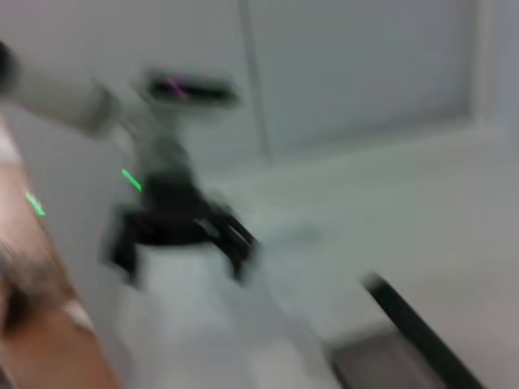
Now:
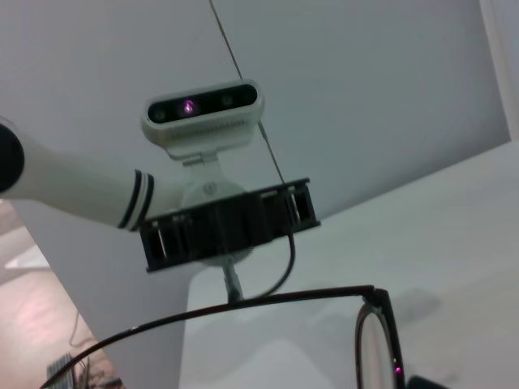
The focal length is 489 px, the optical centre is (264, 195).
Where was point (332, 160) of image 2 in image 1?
[293, 85]
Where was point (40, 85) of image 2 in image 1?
out of view
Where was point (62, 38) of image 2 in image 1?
out of view
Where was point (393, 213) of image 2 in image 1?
[339, 146]
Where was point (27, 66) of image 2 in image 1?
out of view
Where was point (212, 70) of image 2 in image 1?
out of view
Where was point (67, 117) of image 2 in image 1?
out of view
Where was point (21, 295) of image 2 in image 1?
out of view
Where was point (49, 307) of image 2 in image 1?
out of view
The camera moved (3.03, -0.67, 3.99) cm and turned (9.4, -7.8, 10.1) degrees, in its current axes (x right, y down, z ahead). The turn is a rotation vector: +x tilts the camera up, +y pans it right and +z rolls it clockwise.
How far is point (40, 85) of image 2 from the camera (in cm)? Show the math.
In image 1: out of view, so can't triangulate
Depth by eye ~ 67.3 cm
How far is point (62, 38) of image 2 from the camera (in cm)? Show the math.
In image 1: out of view, so can't triangulate
Depth by eye ~ 65.8 cm
